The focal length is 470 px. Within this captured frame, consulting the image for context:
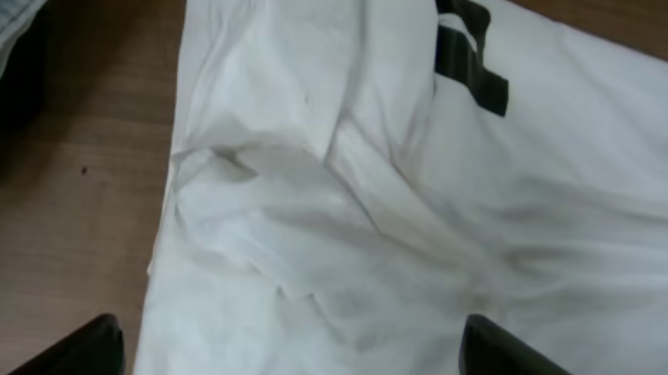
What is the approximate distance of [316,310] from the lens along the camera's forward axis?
0.240 meters

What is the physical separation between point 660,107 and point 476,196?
119 mm

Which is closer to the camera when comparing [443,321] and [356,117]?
[356,117]

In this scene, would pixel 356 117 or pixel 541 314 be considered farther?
pixel 541 314

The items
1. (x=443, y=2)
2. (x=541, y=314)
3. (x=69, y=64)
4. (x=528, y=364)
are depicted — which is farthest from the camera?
(x=541, y=314)

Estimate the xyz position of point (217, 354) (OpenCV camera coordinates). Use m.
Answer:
(-0.060, 0.085, 0.235)

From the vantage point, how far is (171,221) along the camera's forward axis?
22.5 cm

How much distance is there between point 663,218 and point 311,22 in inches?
9.18

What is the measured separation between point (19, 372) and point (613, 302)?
311 mm

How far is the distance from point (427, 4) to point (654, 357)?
0.255 metres

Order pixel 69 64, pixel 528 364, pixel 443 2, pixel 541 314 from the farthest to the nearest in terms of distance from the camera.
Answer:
pixel 541 314, pixel 443 2, pixel 69 64, pixel 528 364

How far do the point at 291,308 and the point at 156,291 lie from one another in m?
0.070

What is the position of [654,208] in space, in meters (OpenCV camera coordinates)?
(0.185, 0.012, 0.283)

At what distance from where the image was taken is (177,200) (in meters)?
0.220

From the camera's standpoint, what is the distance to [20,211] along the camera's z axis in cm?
21.8

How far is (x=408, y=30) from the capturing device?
23.4cm

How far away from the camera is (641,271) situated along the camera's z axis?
28.9cm

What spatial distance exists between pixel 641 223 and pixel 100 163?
0.993 feet

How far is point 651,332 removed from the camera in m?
0.299

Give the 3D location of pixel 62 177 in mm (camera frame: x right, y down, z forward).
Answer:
(-136, -5, 219)

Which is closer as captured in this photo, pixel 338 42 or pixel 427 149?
pixel 338 42

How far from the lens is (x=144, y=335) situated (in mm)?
233

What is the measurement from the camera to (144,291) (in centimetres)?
23.8
